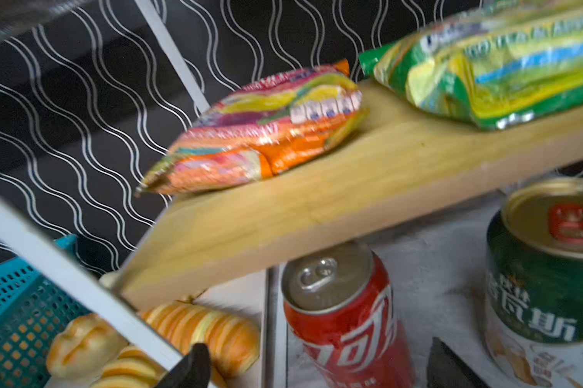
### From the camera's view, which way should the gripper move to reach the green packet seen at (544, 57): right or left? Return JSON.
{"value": "right"}

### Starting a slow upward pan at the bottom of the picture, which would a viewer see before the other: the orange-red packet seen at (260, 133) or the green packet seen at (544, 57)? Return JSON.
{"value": "the orange-red packet"}

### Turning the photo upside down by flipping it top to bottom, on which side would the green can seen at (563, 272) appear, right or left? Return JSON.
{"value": "right"}

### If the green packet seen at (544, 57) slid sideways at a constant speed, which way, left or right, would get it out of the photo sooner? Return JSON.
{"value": "right"}

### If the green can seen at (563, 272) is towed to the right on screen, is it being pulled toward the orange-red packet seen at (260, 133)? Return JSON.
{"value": "no"}

